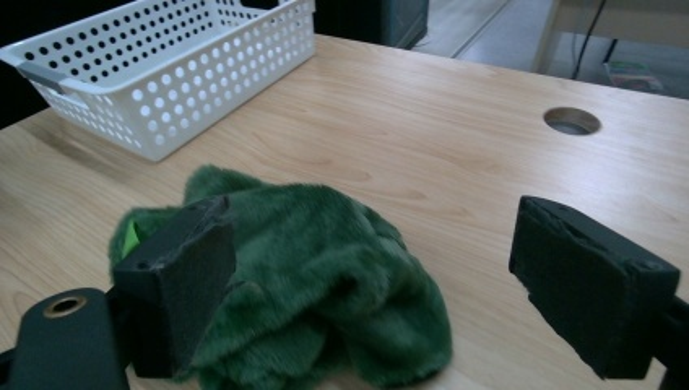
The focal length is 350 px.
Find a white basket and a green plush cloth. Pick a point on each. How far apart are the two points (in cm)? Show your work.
White basket: pixel (163, 65), depth ≈ 30.8 cm
Green plush cloth: pixel (325, 275), depth ≈ 16.5 cm
Gap across the image ≈ 21.2 cm
Depth gap = 30.8 − 16.5 = 14.3 cm
Distance = √(gap across the image² + depth gap²) = √(21.2² + 14.3²) = 25.6 cm
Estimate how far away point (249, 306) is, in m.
0.172
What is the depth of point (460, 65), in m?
0.438
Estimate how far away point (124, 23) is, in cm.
44.1
